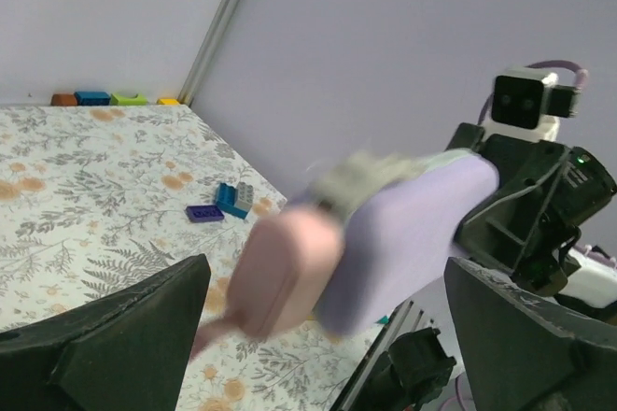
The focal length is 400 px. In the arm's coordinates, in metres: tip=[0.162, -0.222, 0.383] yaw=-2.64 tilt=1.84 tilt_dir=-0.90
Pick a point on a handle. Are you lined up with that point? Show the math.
Handle: pixel (283, 267)
Spot straight below the gripper: (324, 265)
Error right in the picture: about -0.016 m
Error up in the picture: about -0.013 m
Picture right, in the arm's axes = (cos(yaw), sin(yaw)) = (cos(-2.64), sin(-2.64)) = (-0.877, -0.481)
Picture up, in the arm's axes = (-sin(yaw), cos(yaw)) = (0.481, -0.877)
Move = error right * picture right + error up * picture up = -0.016 * (-0.877, -0.481) + (-0.013) * (0.481, -0.877) = (0.008, 0.019) m
Goal = tip + move = (0.162, -0.222) + (0.008, 0.019) = (0.170, -0.203) m
Distance to move = sqrt(0.008^2 + 0.019^2) = 0.021 m
Lined up (within 0.02 m)? 0.021 >= 0.02, so no
